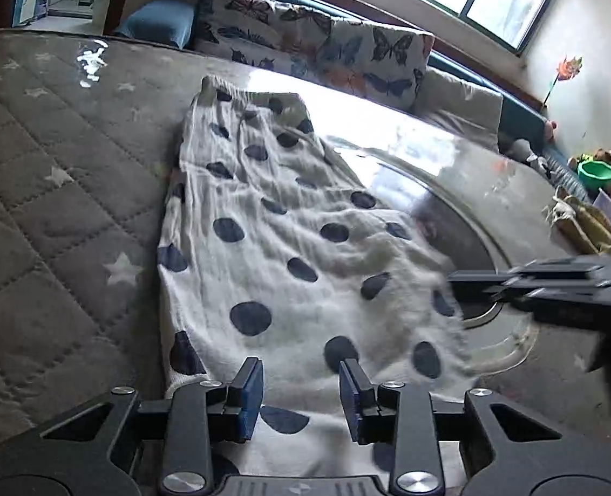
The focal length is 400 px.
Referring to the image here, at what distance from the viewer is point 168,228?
22.7 centimetres

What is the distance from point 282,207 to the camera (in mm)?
295

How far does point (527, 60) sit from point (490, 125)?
1268mm

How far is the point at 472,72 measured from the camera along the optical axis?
7.394 ft

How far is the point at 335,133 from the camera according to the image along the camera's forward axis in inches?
18.82

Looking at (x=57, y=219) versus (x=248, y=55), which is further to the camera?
(x=248, y=55)

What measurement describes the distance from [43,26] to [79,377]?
3.757 m

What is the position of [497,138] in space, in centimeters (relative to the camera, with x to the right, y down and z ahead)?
(123.1, -72.4, 229.9)

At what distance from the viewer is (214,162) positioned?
0.973 ft

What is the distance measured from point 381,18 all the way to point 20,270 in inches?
100.28

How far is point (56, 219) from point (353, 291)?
7.52 inches

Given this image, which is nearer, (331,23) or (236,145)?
(236,145)

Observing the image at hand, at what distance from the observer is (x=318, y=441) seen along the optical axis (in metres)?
0.141

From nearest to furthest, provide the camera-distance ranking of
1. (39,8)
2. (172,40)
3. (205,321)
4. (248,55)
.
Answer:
(205,321), (172,40), (248,55), (39,8)

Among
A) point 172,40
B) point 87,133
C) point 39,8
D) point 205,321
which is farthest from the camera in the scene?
point 39,8

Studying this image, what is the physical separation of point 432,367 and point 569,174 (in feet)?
8.154

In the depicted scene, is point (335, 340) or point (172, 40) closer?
point (335, 340)

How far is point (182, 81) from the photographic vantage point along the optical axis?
439 mm

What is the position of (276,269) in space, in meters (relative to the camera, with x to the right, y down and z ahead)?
(-0.017, 0.013, 0.235)

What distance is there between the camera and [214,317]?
18.6cm

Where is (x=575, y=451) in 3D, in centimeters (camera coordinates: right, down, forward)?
(5.6, 4.1, 6.0)

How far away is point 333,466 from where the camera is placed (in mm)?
134

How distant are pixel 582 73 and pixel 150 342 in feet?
10.447
